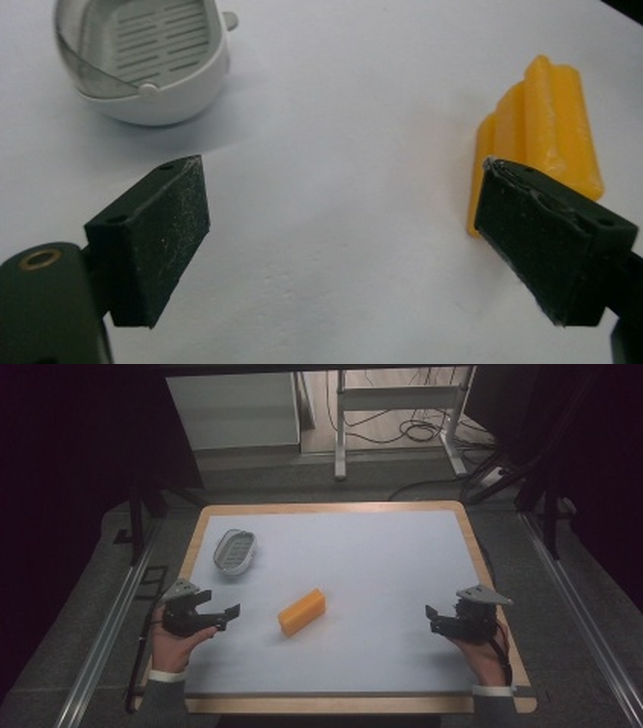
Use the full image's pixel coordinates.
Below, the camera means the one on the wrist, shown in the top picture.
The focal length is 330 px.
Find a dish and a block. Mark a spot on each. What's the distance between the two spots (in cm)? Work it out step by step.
Dish: pixel (144, 57), depth: about 20.2 cm
Block: pixel (542, 129), depth: about 16.9 cm
Difference in the image plane: about 22.9 cm
Depth difference = 20.2 - 16.9 = 3.3 cm
Total distance = sqrt(difference in the image plane^2 + depth difference^2) = sqrt(22.9^2 + 3.3^2) = 23.1 cm
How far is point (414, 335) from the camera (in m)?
0.164
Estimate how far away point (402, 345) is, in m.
0.160
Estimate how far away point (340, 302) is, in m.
0.167
